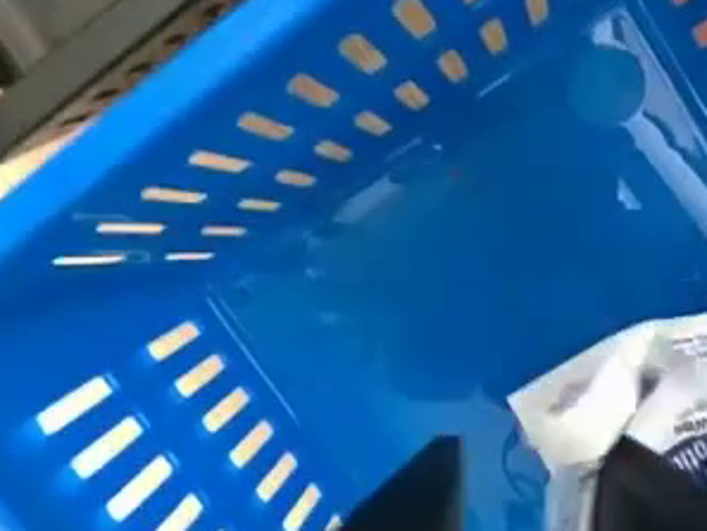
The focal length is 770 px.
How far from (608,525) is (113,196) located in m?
0.069

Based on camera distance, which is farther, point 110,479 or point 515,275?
point 515,275

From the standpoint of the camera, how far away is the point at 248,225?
0.415 feet

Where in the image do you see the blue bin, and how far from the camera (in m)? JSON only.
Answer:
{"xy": [279, 305], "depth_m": 0.138}

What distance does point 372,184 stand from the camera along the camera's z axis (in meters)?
0.131

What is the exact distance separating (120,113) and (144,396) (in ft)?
0.163

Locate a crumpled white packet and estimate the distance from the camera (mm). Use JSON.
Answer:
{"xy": [696, 396], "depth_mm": 116}

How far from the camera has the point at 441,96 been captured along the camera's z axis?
0.120 m

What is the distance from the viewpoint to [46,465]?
9.7cm

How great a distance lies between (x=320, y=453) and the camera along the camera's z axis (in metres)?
0.139

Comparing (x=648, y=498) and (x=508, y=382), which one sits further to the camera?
(x=508, y=382)

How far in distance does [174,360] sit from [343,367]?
0.029m

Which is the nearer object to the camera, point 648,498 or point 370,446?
point 648,498

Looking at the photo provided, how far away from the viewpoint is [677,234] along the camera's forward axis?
4.76 inches

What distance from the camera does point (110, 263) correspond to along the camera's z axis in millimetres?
105

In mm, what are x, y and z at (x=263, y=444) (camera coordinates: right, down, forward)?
(-15, 30, 131)

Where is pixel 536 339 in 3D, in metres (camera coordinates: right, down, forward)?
(0.032, 0.013, 0.129)

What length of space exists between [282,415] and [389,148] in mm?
50

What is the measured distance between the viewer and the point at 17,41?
14.1cm
